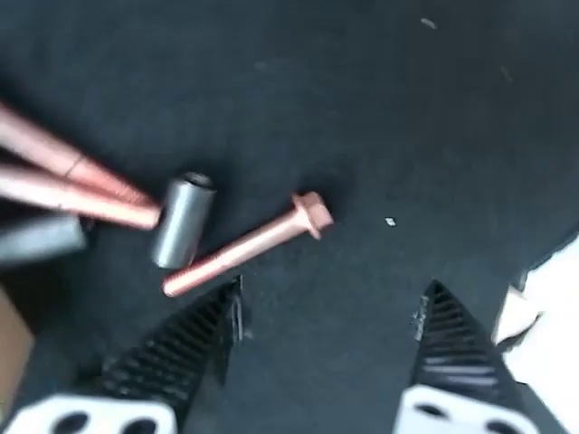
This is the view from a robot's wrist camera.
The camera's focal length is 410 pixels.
Operator: Measure how far pixel x=441, y=202 and the grey sleeve at x=181, y=220 are from each other.
Robot: ~11.7 cm
Operator: What's the distance to the grey sleeve at x=181, y=220 from the camera position?
Robot: Somewhere near 16.1 cm.
Operator: What's the camera depth reading for the copper bolt at x=249, y=244?
Robot: Around 17.7 cm.
Operator: Can you estimate how far pixel x=38, y=80 is from the copper bolt at x=249, y=244?
Robot: Approximately 9.6 cm.
Operator: closest to cam between pixel x=52, y=411 and pixel x=89, y=138?
Robot: Pixel x=52, y=411.
Operator: depth from camera for pixel x=109, y=137
Robot: Estimated at 14.4 cm.
